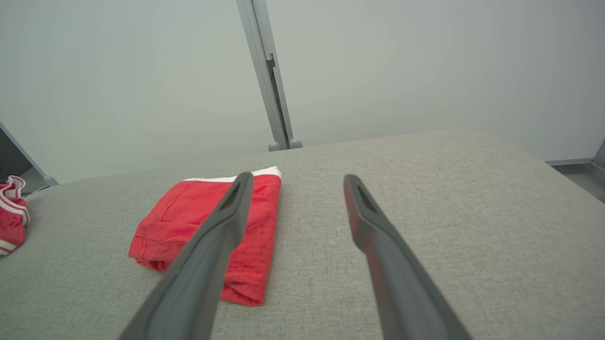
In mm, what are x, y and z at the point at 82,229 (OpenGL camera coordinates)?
(-331, -94, -337)

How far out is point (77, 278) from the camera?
0.854ft

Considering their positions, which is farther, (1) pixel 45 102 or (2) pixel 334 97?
(1) pixel 45 102

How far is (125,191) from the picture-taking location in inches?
16.34

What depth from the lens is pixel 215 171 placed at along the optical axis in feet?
1.376

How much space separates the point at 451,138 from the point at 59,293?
58.4 centimetres

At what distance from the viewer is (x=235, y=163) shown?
1.429 feet

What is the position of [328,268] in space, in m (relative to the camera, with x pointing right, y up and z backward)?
(0.026, -0.097, -0.221)

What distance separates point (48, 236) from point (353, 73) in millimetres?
697

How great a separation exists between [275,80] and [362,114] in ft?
0.883

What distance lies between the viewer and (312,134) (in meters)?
0.722

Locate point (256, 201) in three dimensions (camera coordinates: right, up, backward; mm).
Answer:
(-49, -38, -254)

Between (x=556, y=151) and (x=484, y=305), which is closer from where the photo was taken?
(x=484, y=305)

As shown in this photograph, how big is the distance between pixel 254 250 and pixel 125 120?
2.539 feet

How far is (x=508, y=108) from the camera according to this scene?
2.041ft

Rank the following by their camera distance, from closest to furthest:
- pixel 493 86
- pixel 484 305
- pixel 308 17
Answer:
pixel 484 305 → pixel 308 17 → pixel 493 86

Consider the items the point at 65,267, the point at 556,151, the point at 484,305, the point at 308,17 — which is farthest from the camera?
the point at 556,151

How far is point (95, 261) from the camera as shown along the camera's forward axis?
0.277 meters

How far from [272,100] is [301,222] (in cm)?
48.6

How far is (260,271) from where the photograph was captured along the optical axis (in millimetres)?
207

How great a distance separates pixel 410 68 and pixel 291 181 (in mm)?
475

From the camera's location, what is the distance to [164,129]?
0.743 m
